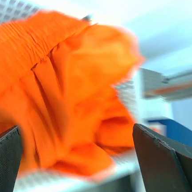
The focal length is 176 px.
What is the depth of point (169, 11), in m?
0.304
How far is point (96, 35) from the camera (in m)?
0.187
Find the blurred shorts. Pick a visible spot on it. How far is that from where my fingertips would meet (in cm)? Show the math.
Where the fingertips would meet: at (81, 126), depth ≈ 14.9 cm
Blurred shorts: at (63, 99), depth ≈ 17.2 cm
Forward = object depth − fingertip depth = 17.2 − 14.9 = 2.3 cm
Right of the fingertips ≈ -1.8 cm
Down from the fingertips ≈ -2.3 cm
Distance = √(forward² + right² + down²) = √(2.3² + (-1.8)² + (-2.3)²) = 3.7 cm
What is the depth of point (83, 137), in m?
0.242
